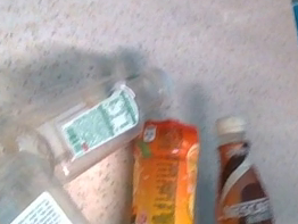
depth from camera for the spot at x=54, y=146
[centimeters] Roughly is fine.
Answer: about 33 cm
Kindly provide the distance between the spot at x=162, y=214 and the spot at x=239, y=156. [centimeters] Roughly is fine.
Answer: about 11 cm
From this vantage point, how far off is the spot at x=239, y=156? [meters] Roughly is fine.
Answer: about 0.46 m
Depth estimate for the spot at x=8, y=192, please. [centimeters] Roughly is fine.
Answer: about 30 cm
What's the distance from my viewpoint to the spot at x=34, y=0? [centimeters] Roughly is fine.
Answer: about 41 cm
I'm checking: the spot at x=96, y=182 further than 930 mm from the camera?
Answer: nope
